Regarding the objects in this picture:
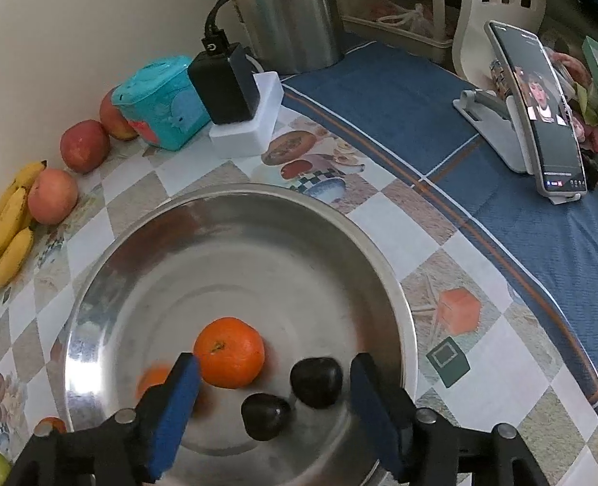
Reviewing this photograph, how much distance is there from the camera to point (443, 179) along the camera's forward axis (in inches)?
8.32

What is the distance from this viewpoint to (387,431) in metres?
0.068

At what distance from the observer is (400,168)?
222mm

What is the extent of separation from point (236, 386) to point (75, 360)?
13.2 centimetres

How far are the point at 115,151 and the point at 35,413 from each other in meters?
0.337

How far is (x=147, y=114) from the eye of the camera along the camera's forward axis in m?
0.243

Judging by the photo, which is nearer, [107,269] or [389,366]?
[389,366]

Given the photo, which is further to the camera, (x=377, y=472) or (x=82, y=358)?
(x=82, y=358)

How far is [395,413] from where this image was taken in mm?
72

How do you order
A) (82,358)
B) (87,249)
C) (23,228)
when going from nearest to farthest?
(82,358), (87,249), (23,228)

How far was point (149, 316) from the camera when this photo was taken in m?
0.193

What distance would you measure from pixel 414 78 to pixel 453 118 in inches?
3.38

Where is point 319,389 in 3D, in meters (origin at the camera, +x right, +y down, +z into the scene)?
(0.011, 0.073, 0.135)

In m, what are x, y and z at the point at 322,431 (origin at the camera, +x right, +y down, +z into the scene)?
(0.015, 0.103, 0.138)

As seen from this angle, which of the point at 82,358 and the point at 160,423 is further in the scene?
the point at 82,358

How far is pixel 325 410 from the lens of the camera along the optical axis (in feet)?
0.472

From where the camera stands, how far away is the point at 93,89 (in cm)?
31.7

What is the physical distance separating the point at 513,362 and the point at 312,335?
0.429 ft

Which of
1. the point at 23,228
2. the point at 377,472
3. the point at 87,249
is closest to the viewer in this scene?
the point at 377,472

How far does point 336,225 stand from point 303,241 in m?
0.030

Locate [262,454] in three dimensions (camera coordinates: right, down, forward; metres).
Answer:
(-0.019, 0.120, 0.135)

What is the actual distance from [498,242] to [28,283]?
0.477 m

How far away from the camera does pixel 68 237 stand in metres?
0.262
